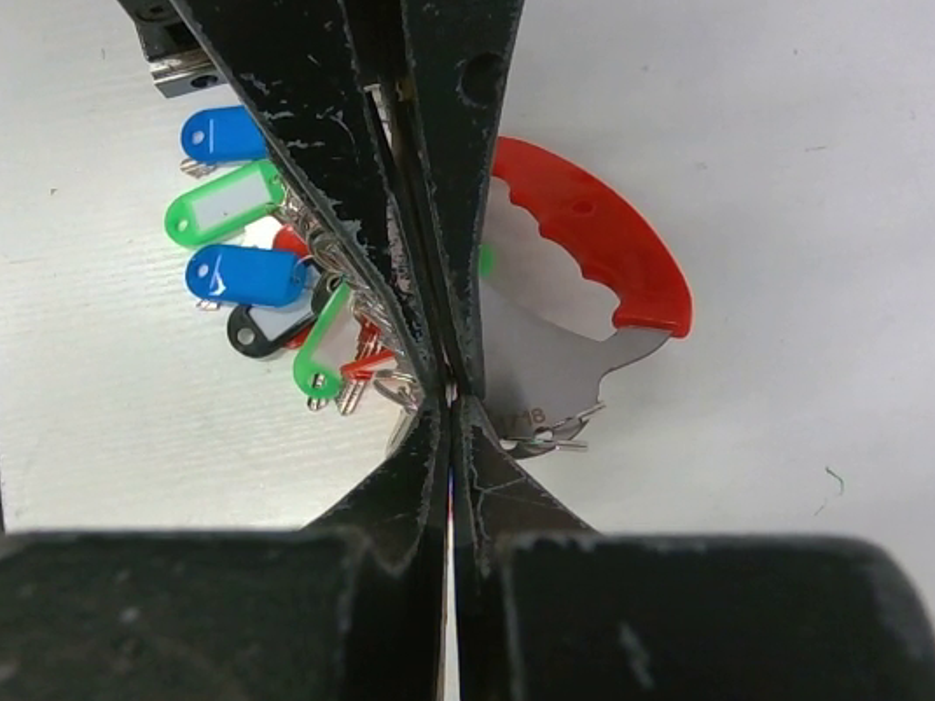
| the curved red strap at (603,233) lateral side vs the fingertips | Right |
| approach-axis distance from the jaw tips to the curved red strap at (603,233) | 0.063 m |
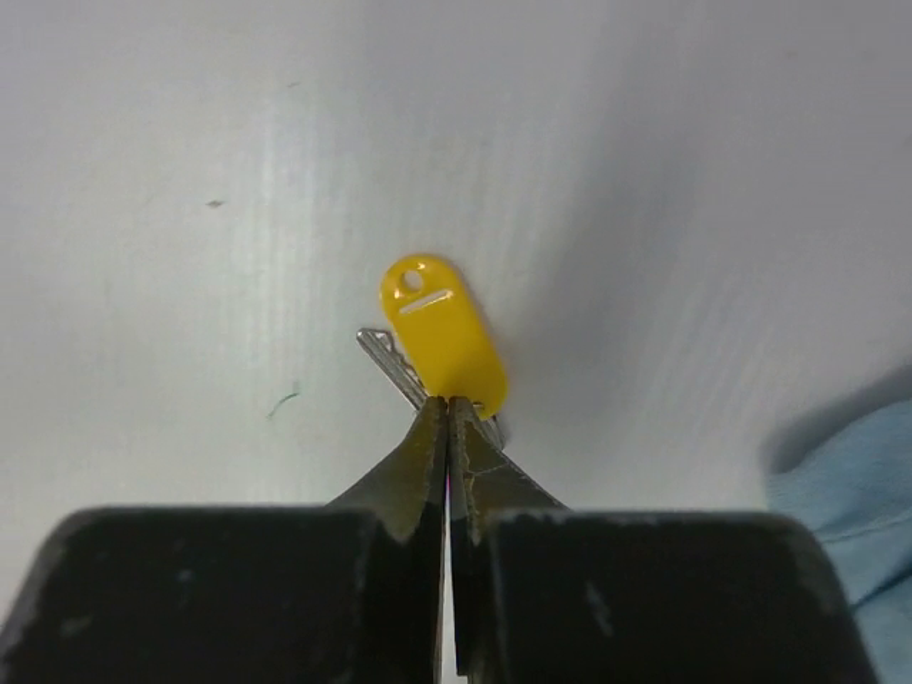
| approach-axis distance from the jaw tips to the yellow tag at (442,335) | 0.013 m |
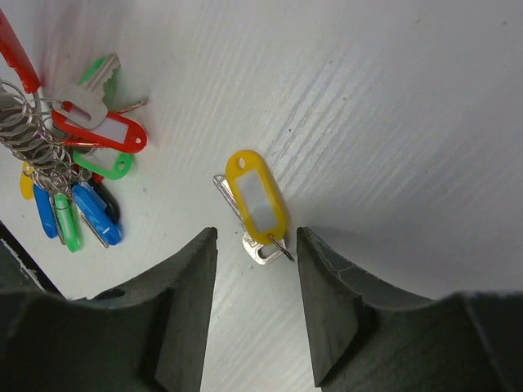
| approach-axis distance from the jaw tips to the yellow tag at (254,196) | 0.020 m |
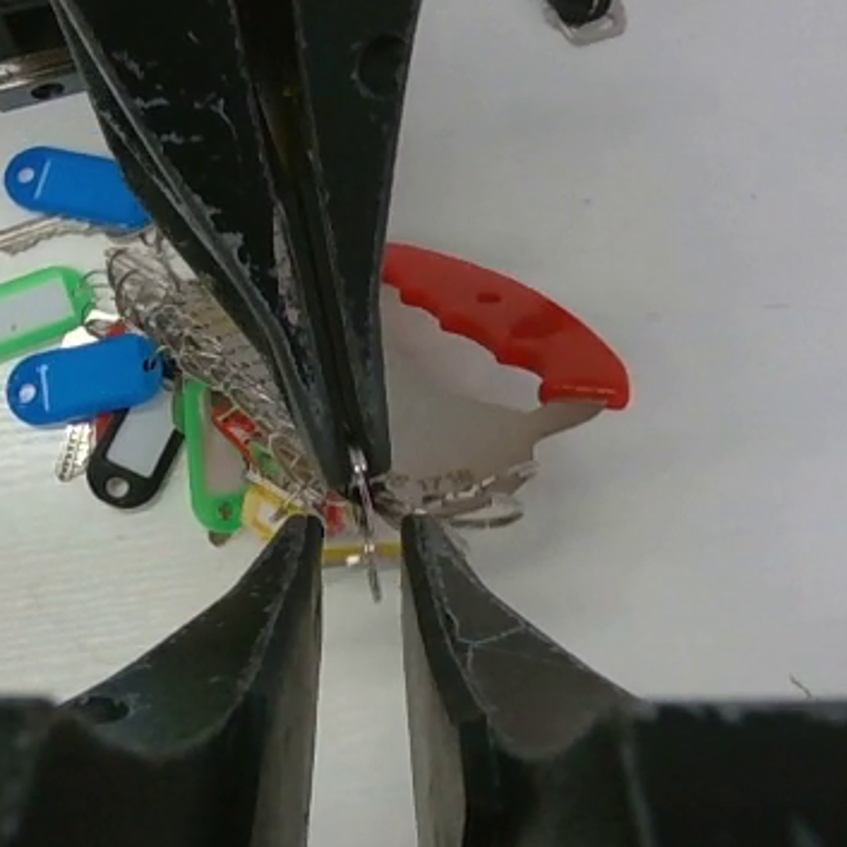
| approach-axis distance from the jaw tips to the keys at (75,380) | 0.102 m |
